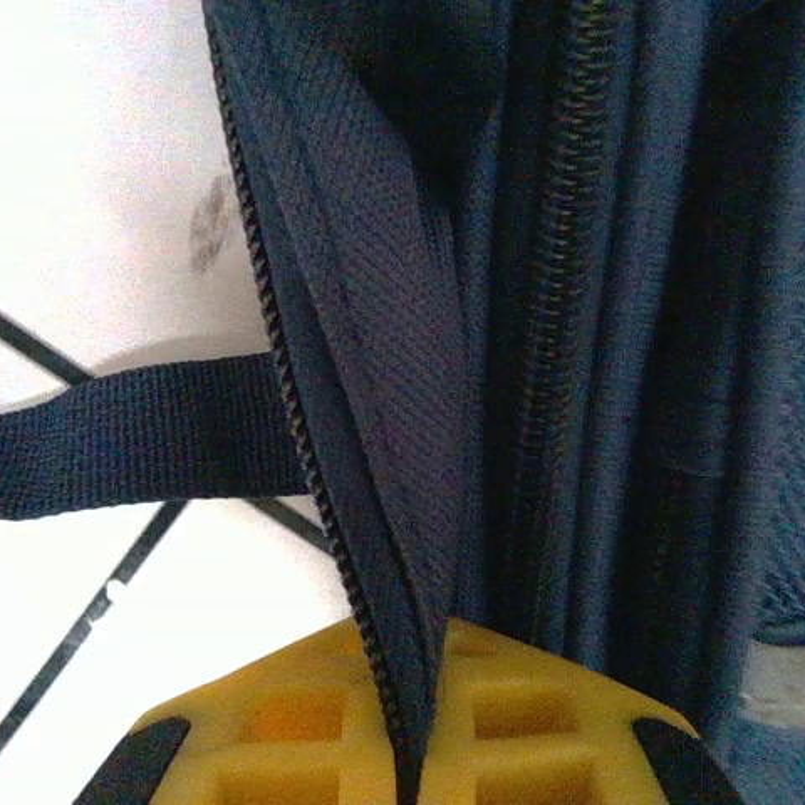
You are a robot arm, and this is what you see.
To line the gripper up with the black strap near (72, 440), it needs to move 5.5 cm to the left.
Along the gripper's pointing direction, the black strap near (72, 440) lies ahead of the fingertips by 3.0 cm.
